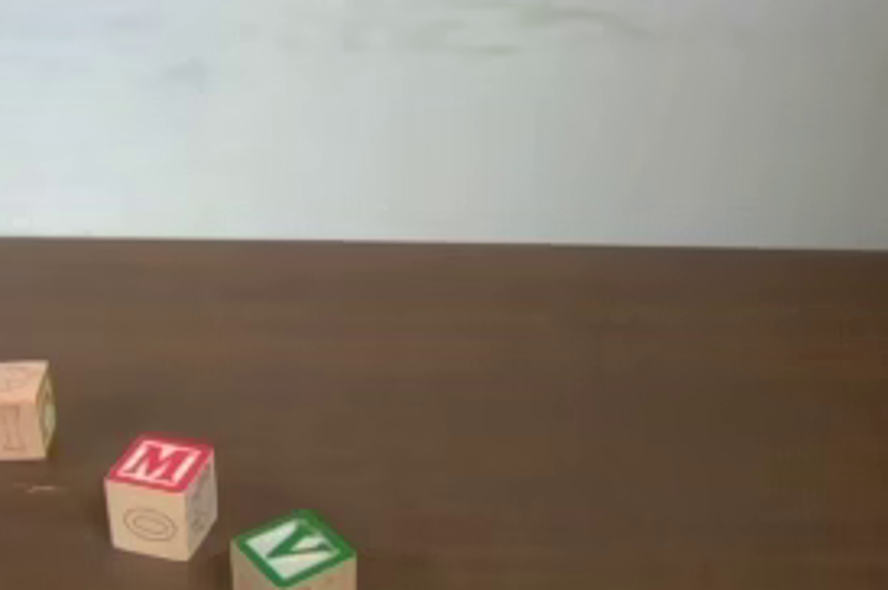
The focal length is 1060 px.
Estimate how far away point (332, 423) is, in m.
0.454
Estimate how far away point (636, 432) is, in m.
0.447
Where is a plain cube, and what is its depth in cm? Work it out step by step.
Pixel: (8, 393)
Opposite edges: (6, 364), (6, 458)
Span in the image = 458 − 364 = 94 px
Actual span ≈ 3.8 cm
Depth = focal length × actual span / span in the image = 1060 × 3.8 / 94 = 42.9 cm
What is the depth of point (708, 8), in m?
0.553
